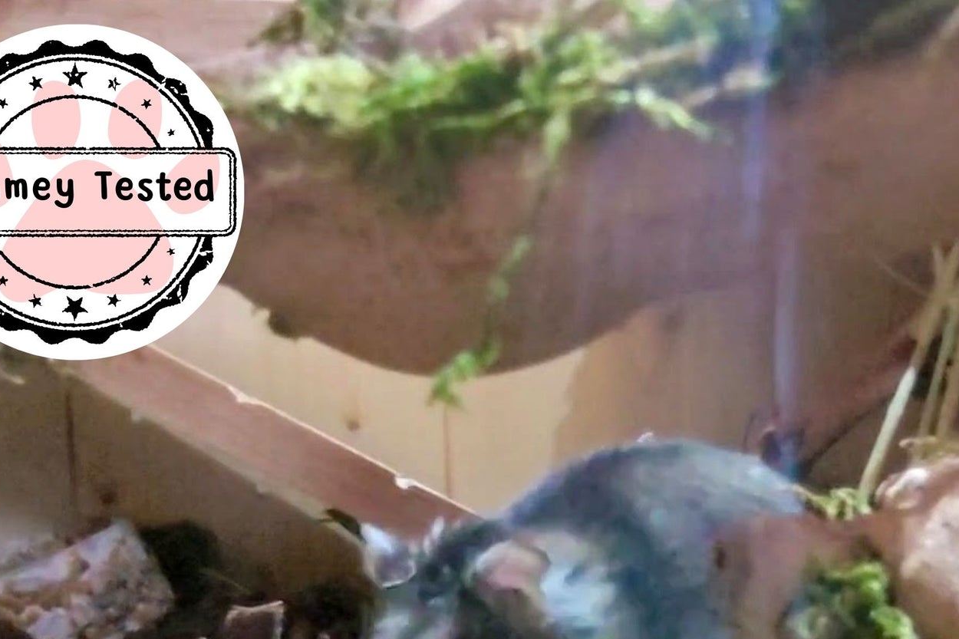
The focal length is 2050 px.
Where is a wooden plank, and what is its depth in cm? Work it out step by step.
Pixel: (264, 443)
Endpoints: (79, 362), (458, 517)
Apparent span = sqrt((458 - 79)**2 + (517 - 362)**2) = 409 px
Real span ~ 7.3 cm
Depth = focal length * real span / apparent span = 2050 * 7.3 / 409 = 36.6 cm
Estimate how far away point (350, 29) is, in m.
0.246
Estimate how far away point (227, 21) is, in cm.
25.4
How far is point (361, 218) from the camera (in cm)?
24.3
